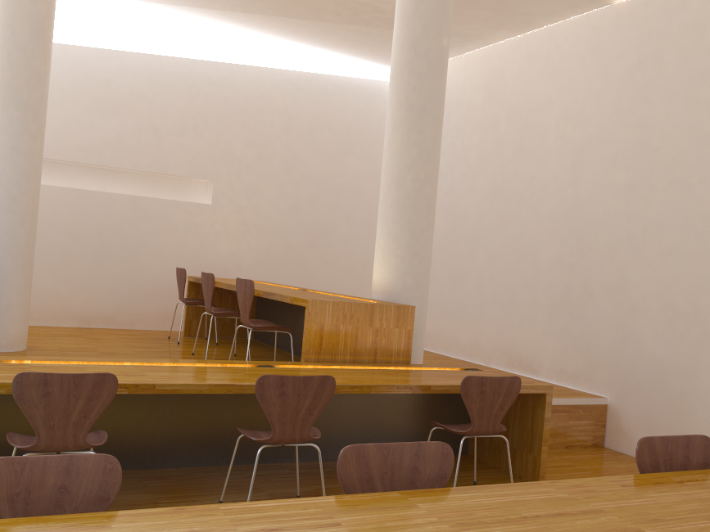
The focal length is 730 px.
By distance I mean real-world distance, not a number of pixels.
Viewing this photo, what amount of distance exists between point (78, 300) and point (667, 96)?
5.66m

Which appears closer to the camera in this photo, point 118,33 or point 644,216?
point 644,216

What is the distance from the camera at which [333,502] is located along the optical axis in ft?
6.01

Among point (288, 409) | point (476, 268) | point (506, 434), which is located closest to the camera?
point (288, 409)

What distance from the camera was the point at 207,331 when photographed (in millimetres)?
7360

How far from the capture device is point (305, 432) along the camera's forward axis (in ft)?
10.9

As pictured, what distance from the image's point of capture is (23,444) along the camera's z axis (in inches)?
115

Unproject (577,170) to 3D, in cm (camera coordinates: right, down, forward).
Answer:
(185, -79, 603)

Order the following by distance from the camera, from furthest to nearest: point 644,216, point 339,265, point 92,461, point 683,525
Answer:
point 339,265, point 644,216, point 683,525, point 92,461

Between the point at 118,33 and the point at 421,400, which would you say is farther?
the point at 118,33

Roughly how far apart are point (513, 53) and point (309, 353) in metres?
3.99

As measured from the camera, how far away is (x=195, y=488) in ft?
12.3

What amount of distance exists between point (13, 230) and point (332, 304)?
8.27 ft

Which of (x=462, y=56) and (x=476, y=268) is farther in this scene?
(x=462, y=56)

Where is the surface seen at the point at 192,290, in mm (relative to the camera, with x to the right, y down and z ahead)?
(-1630, 250, 7276)

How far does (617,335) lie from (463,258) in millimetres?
2203

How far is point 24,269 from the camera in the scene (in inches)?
212

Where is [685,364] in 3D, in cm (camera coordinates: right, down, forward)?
(226, 67, 495)

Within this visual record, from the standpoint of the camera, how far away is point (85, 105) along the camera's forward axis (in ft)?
23.8

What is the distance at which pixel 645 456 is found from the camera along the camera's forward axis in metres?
2.51

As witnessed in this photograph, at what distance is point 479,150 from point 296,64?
2.48 m

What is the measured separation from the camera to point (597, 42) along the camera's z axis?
5.94 metres

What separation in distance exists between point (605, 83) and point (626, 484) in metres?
4.35
